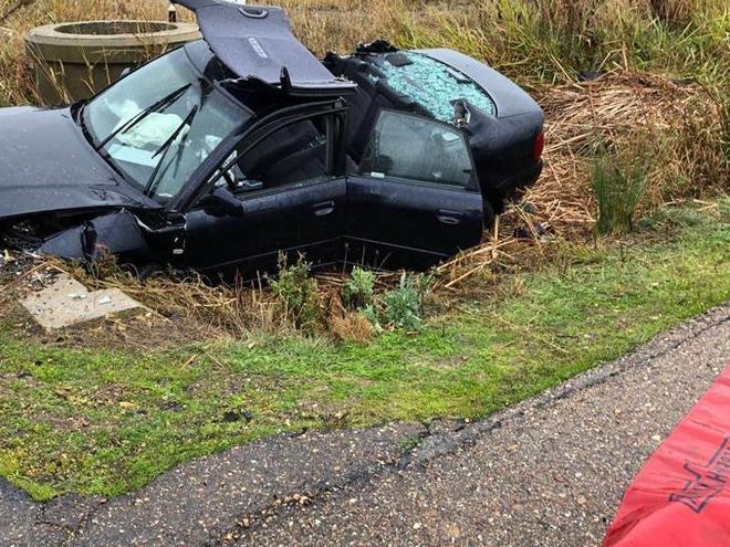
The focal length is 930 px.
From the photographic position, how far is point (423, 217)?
631 centimetres

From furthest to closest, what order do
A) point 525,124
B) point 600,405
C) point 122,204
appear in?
point 525,124 → point 122,204 → point 600,405

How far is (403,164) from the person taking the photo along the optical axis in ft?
20.7

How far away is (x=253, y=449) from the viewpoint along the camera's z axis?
3.87 meters

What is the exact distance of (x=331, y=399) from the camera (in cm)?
436

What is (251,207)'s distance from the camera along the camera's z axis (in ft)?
18.6

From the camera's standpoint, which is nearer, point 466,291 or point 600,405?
point 600,405

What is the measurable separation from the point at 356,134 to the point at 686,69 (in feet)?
19.0

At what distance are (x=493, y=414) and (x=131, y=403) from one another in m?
1.67

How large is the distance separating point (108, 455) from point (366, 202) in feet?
9.53

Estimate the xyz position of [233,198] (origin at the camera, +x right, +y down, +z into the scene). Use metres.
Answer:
(-0.76, -0.44, 5.37)

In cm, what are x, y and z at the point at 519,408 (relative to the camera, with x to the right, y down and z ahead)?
(73, 64, 447)

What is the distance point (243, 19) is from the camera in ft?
20.7

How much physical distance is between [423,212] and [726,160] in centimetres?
366

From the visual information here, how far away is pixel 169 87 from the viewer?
19.8ft

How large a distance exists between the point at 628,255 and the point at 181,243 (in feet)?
10.4

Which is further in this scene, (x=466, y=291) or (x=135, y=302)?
(x=466, y=291)

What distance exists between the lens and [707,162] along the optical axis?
27.8ft

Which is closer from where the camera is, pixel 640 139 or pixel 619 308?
pixel 619 308

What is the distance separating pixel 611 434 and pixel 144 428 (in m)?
2.10

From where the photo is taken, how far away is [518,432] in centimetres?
425

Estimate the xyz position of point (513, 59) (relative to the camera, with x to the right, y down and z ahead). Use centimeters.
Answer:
(175, -252, 1104)

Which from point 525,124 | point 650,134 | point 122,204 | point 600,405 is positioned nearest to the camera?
point 600,405
